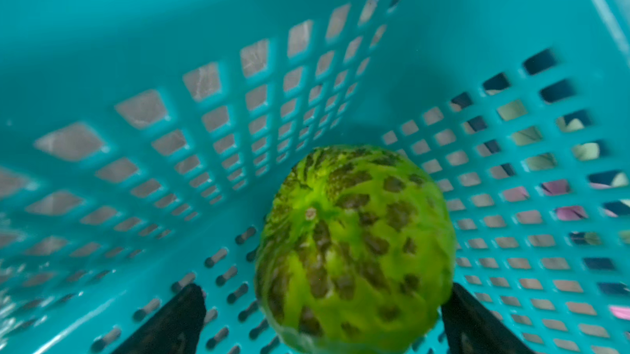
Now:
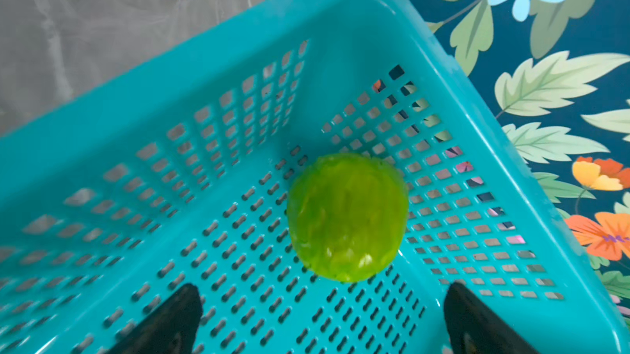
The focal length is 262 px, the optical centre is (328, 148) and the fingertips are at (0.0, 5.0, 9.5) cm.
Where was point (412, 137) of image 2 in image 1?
[539, 172]
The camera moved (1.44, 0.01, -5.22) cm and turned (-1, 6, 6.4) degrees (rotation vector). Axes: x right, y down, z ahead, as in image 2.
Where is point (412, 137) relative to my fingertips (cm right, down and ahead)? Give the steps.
In image 1: (539, 172)
Lens distortion: small
Without the rotation = (539, 172) rotated by (1, -6, -6.4) degrees = (498, 145)
Parallax in x = 498 - 412 = 86 px
Pixels from centre = 498 - 328 = 170 px
Depth = (focal length * move right - pixels from centre * move ahead) / parallax = (262 * 1.44 - 170 * (-5.22)) / 86 = (377.28 - (-887.4)) / 86 = 1264.68 / 86 = 14.7 cm
Right of the camera = (x - centre x) * depth / focal length = (412 - 328) * 14.7 / 262 = 4.7 cm
Down from the camera = (y - centre y) * depth / focal length = (137 - 148) * 14.7 / 262 = -0.6 cm
Offset = (right, down, depth) - fingertips = (4.7, -0.6, 14.7) - (0.0, 5.0, 9.5) = (4.7, -5.6, 5.2) cm
If I closed now, would that point be between the fingertips? no
